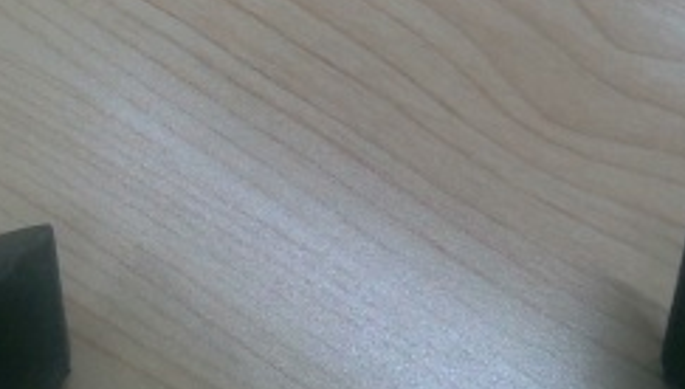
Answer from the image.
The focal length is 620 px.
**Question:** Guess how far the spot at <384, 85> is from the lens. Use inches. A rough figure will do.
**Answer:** 5 in

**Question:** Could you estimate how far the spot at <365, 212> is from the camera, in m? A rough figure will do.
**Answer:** 0.11 m

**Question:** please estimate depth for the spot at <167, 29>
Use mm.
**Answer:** 125 mm

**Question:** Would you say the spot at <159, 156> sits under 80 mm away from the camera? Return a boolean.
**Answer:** False

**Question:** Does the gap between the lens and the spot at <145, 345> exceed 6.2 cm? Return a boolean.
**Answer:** True

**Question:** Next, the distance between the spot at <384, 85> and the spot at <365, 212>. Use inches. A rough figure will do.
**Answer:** 1 in

